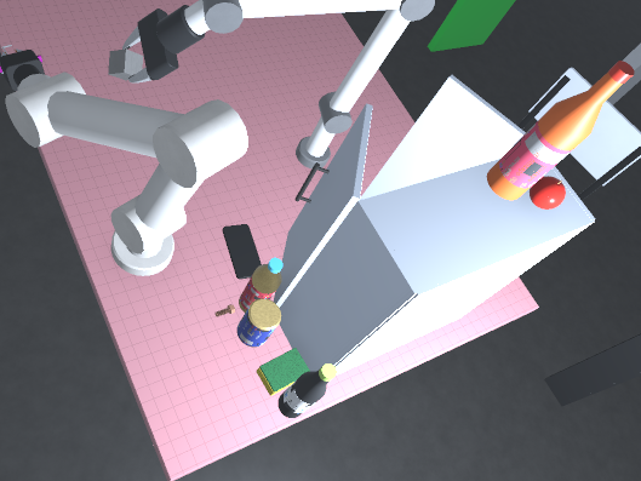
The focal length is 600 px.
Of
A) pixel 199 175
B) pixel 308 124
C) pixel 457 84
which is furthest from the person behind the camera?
pixel 308 124

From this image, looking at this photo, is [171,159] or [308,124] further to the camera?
[308,124]

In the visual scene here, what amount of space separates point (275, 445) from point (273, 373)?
0.89 meters

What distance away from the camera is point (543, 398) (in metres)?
2.58

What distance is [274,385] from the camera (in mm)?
1275

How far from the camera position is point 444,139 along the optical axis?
138.4 cm

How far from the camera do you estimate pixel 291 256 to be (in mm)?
1380

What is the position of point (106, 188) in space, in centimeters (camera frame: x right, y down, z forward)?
(-51.6, -12.5, 140.9)

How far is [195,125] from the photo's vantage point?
0.93 metres

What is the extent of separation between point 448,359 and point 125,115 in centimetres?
187.6

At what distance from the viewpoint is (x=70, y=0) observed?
1675 mm

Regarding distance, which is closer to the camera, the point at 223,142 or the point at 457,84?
the point at 223,142

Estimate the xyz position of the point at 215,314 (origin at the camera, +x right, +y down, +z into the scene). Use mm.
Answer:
(-241, 169, 1347)

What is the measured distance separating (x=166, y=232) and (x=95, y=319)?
985 millimetres

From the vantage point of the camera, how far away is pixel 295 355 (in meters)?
1.33

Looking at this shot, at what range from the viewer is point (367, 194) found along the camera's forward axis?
162.2 cm

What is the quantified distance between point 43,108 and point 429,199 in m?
0.72
